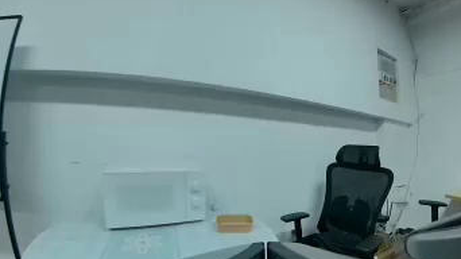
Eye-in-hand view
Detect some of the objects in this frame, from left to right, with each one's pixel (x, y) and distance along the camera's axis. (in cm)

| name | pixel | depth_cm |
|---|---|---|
| white microwave | [132, 198] | 75.1 |
| brown wooden box | [225, 223] | 91.7 |

